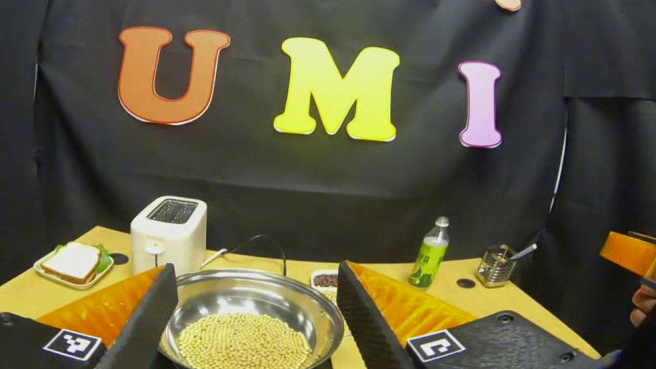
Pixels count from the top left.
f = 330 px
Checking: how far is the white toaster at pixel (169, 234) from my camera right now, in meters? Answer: 0.508 meters.
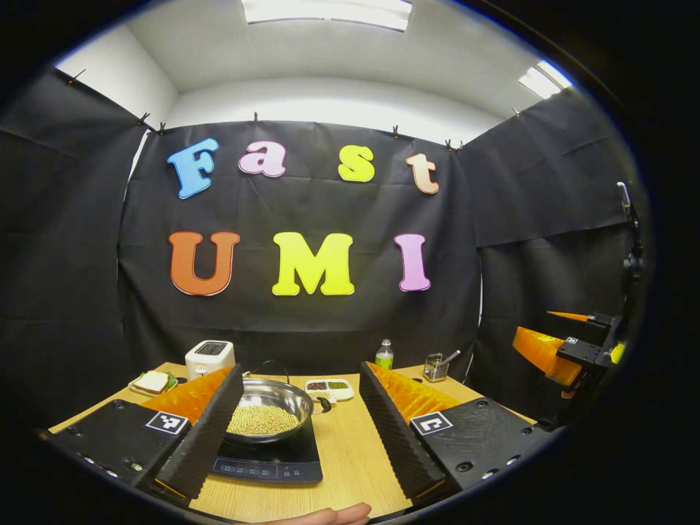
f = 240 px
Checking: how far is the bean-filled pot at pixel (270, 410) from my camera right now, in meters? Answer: 0.439 meters.
